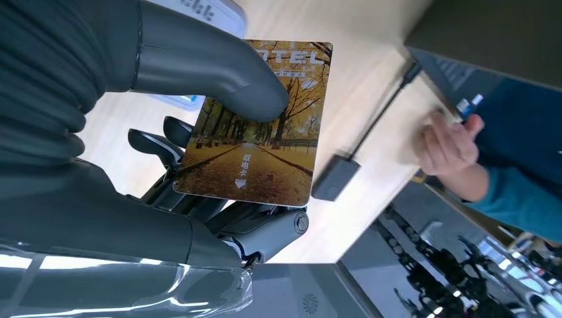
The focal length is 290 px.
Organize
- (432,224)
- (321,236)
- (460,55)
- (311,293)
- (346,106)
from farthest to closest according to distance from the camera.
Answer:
(432,224) > (311,293) > (321,236) > (346,106) > (460,55)

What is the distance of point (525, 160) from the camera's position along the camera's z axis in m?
0.597

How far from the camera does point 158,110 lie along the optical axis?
0.776 feet

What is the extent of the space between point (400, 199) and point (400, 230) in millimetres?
310

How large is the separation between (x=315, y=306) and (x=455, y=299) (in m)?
1.026

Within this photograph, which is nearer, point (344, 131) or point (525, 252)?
point (344, 131)

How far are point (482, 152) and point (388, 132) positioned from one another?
0.416 meters

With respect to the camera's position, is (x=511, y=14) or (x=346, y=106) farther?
(x=346, y=106)

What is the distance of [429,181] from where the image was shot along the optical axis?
8.335ft

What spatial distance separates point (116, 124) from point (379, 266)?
3499mm

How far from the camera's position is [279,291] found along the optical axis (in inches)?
91.98

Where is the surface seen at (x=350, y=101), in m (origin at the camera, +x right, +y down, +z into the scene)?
(0.084, -0.074, 0.344)

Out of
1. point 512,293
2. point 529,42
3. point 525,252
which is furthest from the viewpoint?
point 525,252

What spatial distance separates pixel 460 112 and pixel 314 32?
13.06 inches

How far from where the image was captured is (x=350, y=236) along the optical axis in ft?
1.850

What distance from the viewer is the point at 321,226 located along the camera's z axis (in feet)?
1.593

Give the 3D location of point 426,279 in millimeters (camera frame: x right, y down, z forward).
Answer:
(1011, 807, 1958)

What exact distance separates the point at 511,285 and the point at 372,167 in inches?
76.15

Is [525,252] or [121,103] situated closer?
[121,103]

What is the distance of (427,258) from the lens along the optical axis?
209.3 centimetres

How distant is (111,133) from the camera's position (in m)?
0.234

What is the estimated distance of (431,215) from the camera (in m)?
3.095

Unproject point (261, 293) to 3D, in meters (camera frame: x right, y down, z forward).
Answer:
(-0.145, 1.014, 2.208)
